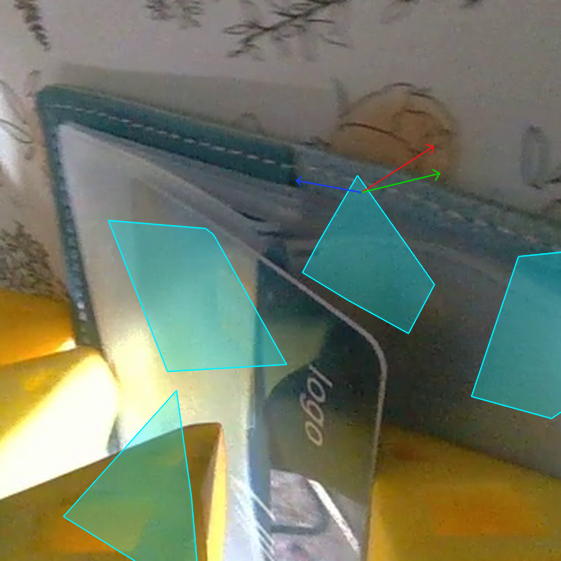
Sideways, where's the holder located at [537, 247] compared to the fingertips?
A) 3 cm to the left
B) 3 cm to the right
B

